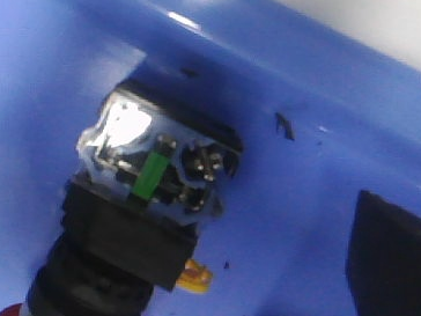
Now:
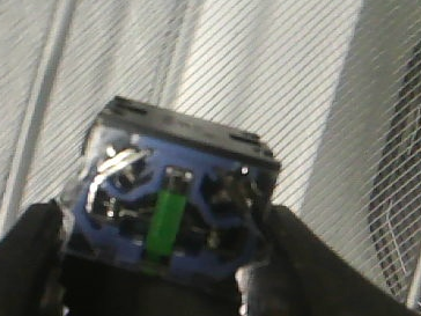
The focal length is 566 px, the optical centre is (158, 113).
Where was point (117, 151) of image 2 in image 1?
moved
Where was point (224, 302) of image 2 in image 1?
on the gripper
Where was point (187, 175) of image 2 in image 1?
moved
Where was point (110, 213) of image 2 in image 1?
moved
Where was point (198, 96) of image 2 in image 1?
out of view
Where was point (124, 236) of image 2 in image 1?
moved
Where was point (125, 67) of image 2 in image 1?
out of view
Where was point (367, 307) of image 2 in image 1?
on the gripper
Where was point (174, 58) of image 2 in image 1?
out of view
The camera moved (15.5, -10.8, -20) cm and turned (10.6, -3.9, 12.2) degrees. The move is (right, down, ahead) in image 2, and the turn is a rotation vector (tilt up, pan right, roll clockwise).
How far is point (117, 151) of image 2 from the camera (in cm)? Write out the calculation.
Same point in image 1: it moved, so can't triangulate
Estimated depth ≈ 10.2 cm
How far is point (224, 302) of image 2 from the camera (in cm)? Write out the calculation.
Same point in image 1: it moves with the camera, so can't triangulate
Estimated depth ≈ 10.0 cm
